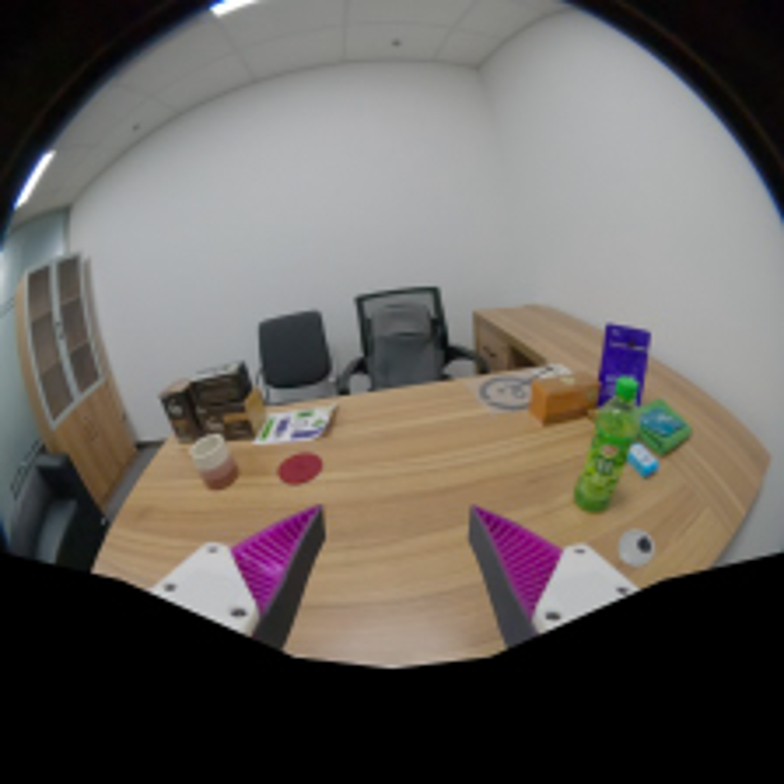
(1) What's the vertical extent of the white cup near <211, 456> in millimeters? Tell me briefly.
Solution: Its top is 78mm up.
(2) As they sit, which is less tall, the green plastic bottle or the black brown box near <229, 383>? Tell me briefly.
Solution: The black brown box is less tall.
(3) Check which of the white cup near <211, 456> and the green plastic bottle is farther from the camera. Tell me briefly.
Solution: The more distant is the white cup.
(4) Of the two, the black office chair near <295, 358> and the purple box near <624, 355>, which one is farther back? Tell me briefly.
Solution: The black office chair lies farther out.
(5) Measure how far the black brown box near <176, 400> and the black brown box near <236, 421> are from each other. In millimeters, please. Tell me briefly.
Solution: It comes to 174mm.
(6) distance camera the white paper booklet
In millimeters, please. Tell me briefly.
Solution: Somewhere near 686mm.
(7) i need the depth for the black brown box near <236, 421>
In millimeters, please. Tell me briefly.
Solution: The depth is 622mm.
